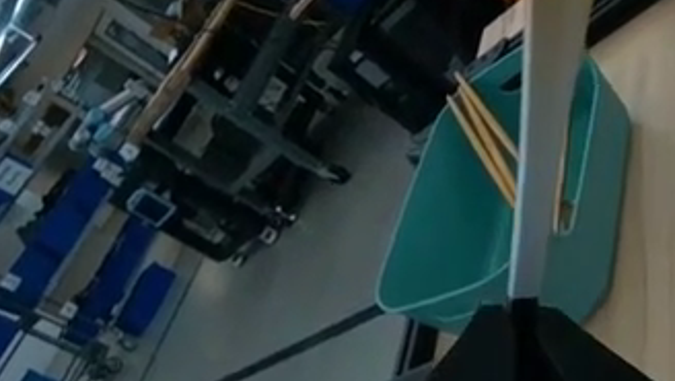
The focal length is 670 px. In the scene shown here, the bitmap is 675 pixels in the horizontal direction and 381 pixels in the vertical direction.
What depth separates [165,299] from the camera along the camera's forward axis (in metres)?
5.665

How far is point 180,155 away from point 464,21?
189.2 cm

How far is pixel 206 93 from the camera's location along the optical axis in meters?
3.631

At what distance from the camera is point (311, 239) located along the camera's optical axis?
3.620m

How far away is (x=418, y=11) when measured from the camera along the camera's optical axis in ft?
8.959

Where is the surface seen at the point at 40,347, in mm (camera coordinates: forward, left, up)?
(5474, 2204, -1194)

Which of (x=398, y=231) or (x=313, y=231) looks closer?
(x=398, y=231)

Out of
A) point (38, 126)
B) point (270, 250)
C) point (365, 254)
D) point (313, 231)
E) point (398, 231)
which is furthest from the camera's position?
point (38, 126)

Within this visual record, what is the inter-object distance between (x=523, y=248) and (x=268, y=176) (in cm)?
408.6

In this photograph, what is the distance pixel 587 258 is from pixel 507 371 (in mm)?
304

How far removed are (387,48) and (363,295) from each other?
1.062m

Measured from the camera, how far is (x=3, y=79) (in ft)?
18.544

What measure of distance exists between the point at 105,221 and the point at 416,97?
3.710 m

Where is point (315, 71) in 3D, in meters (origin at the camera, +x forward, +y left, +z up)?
(4.184, 0.112, 0.718)

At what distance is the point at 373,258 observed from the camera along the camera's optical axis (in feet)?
9.334

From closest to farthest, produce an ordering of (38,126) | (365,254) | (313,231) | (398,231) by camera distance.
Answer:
(398,231) < (365,254) < (313,231) < (38,126)

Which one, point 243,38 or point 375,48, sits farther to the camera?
point 243,38

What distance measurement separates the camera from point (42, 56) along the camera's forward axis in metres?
5.538

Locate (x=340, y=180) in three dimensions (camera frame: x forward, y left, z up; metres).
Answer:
(3.710, -0.029, 0.054)

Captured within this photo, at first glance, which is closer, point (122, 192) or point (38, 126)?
point (122, 192)

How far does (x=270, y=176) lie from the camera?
4164 mm

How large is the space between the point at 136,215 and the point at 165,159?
0.466m

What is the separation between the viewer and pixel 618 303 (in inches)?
13.96
